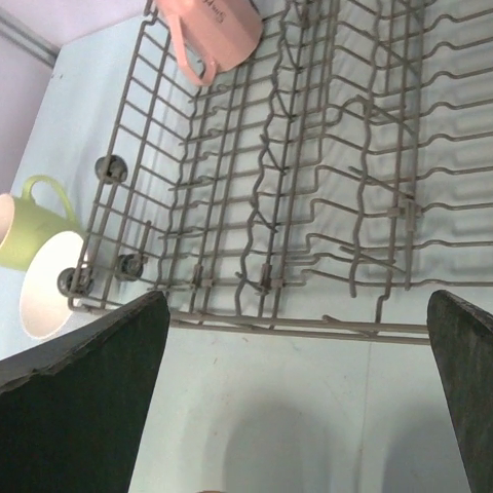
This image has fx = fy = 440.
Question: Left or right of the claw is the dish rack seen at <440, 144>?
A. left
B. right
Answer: B.

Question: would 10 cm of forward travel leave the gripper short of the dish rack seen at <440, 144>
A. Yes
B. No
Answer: A.

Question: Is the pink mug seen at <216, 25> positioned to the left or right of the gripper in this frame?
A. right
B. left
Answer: B.

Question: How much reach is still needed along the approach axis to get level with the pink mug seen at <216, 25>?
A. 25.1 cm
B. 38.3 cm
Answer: B.

